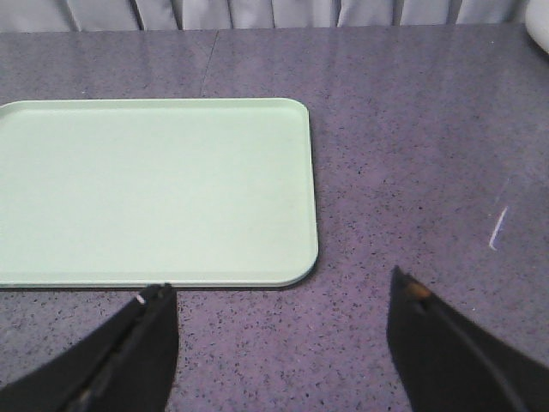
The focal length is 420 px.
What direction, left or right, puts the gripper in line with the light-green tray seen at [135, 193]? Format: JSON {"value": "left"}
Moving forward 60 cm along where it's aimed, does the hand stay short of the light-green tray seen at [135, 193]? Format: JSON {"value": false}
